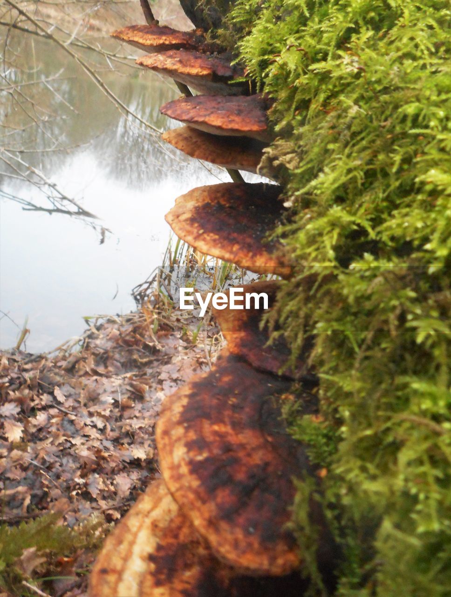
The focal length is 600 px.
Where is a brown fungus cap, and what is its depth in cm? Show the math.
Location: (235, 464)
Edges: (212, 369), (260, 573)
Apparent size = sqrt((260 - 212)**2 + (573 - 369)**2) = 210 px
Actual size ~ 11.0 cm
Depth = focal length * actual size / apparent size = 600 * 11.0 / 210 = 31.4 cm
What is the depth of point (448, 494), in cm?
24.6
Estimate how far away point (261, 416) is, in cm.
34.8
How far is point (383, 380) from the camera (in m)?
0.28
